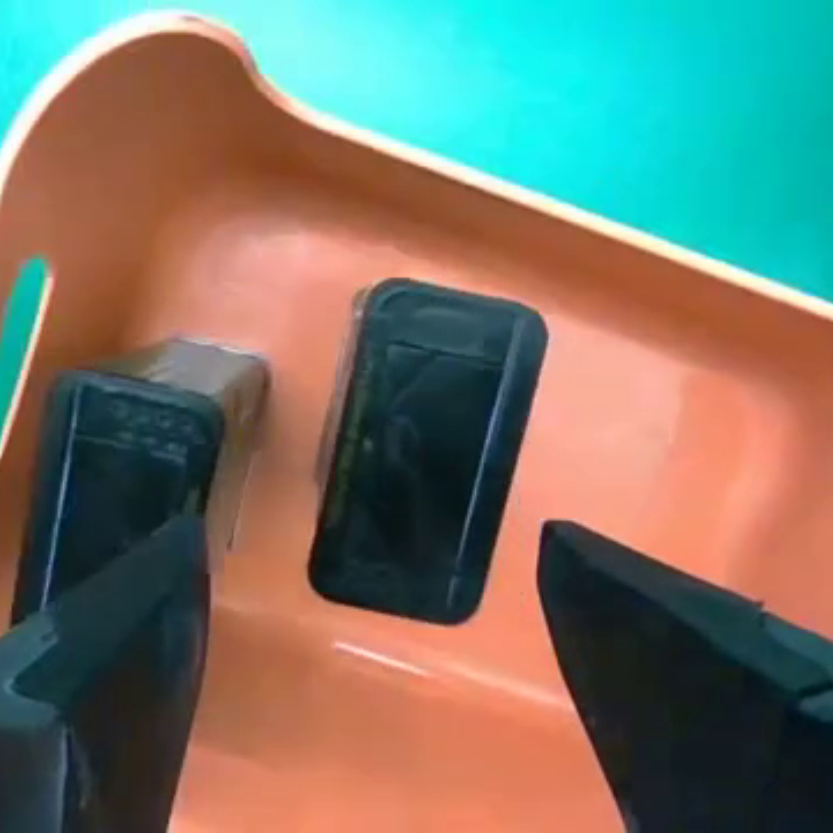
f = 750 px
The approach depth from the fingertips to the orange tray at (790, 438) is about 0.092 m.
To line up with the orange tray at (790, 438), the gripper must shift right.
